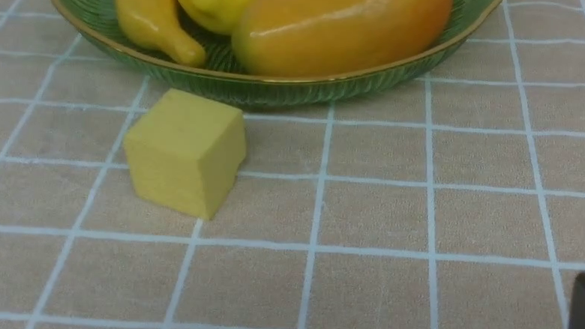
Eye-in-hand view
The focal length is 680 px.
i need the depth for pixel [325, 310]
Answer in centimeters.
Estimated at 25.3 centimeters.

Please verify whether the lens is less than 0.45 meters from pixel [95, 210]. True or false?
True.

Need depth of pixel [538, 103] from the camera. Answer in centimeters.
It's roughly 33.4 centimeters from the lens.

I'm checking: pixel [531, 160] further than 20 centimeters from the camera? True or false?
True.

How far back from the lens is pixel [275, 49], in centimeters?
Approximately 30.7 centimeters.

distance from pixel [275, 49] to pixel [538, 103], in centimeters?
Just about 13.5 centimeters.

